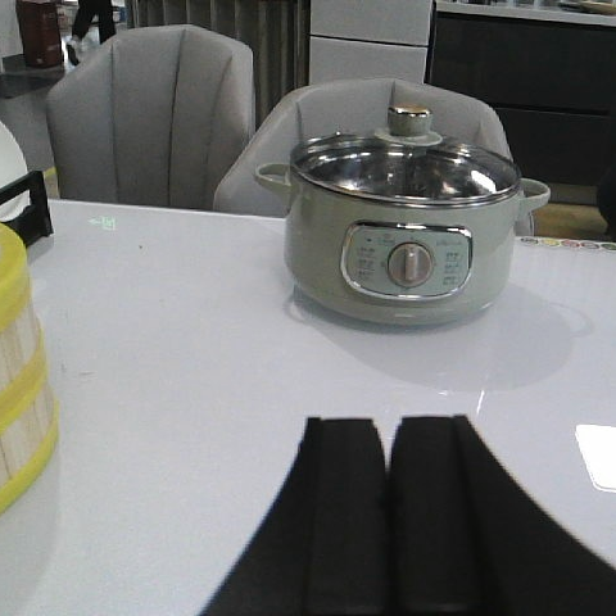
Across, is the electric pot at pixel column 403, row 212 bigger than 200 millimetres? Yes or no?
yes
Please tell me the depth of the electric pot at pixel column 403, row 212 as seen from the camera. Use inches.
roughly 22.0 inches
